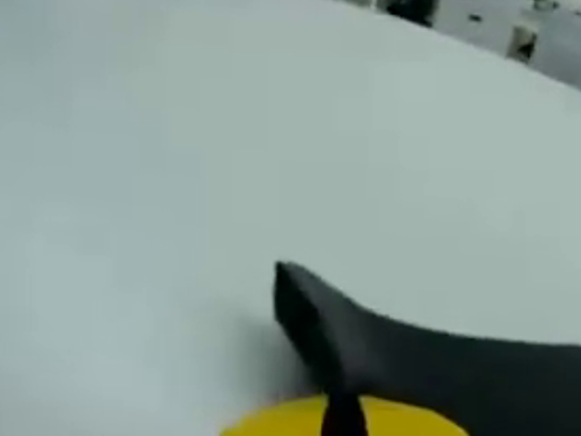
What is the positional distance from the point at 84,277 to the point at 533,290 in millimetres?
248

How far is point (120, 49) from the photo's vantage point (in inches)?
18.16

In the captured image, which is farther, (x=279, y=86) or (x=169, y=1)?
(x=169, y=1)

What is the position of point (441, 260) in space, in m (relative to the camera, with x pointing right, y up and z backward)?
(0.087, -0.025, -0.252)

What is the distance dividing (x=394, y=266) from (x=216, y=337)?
0.107 meters

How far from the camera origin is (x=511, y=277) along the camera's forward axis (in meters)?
0.249

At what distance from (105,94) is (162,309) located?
0.247m

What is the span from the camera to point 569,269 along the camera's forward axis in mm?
264

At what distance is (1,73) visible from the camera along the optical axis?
14.76 inches

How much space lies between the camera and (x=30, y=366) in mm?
154

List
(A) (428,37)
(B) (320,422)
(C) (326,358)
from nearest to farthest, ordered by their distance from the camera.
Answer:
(B) (320,422)
(C) (326,358)
(A) (428,37)

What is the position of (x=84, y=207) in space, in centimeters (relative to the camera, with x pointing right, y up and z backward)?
(-11.8, 0.5, -24.0)

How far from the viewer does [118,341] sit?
6.90 inches

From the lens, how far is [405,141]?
37.8cm

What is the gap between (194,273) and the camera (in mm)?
215

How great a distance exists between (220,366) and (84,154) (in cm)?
18.5

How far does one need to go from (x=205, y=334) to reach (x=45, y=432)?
0.081 meters

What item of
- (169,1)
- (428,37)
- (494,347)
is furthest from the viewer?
(428,37)

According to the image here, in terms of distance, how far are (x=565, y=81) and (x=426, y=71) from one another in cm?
48.0

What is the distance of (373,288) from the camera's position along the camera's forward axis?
22.6 centimetres

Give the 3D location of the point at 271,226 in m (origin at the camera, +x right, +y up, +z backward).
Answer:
(-0.011, -0.005, -0.254)

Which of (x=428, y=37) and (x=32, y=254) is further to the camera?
(x=428, y=37)

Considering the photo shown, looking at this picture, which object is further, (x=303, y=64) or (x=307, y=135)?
(x=303, y=64)
